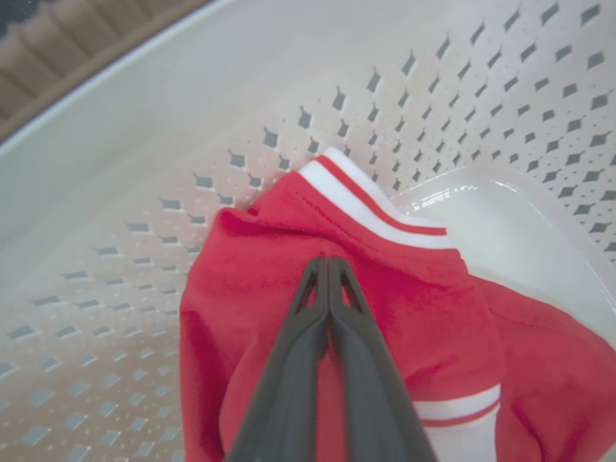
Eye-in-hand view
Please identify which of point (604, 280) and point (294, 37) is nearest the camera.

point (294, 37)

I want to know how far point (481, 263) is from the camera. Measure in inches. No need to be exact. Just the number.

6

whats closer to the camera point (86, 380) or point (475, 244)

point (86, 380)

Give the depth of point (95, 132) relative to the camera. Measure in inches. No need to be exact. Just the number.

3

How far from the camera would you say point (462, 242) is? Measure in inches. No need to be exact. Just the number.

6

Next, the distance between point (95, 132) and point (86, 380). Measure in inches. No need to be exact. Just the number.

4

